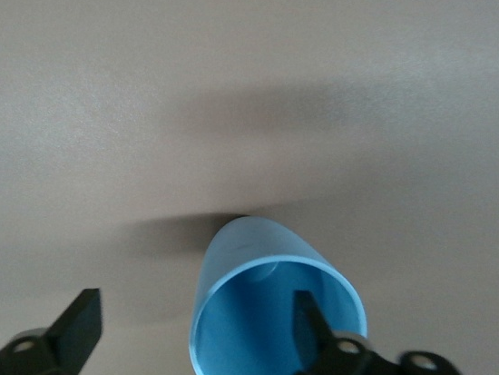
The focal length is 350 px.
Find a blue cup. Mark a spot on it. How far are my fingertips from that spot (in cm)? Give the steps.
Where the fingertips would meet: at (196, 313), depth: about 16.4 cm
Blue cup: at (257, 261), depth: about 14.1 cm
Ahead = object depth - fingertip depth = 14.1 - 16.4 = -2.3 cm
Right of the fingertips: about 2.6 cm
Down from the fingertips: about -2.9 cm
Total distance = sqrt(ahead^2 + right^2 + down^2) = sqrt((-2.3)^2 + 2.6^2 + (-2.9)^2) = 4.5 cm
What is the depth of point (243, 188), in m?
0.240
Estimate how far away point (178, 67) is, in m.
0.223
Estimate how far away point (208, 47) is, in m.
0.222
